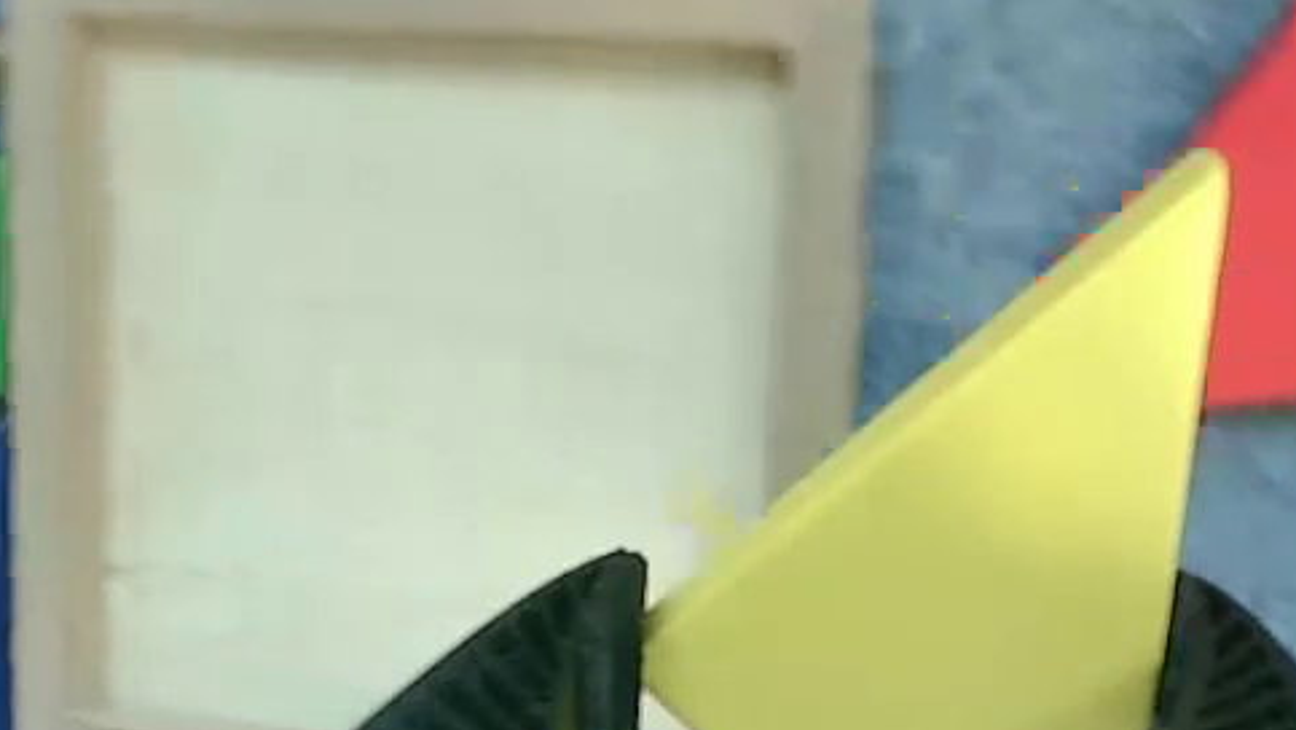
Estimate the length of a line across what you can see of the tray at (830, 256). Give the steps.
Actual size ≈ 12.1 cm
Opposite edges: (8, 373), (853, 391)
Size in the image = sqrt((853 - 8)^2 + (391 - 373)^2) = 845 px
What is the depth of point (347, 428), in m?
0.17
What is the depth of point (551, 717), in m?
0.10
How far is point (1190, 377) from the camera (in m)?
0.10
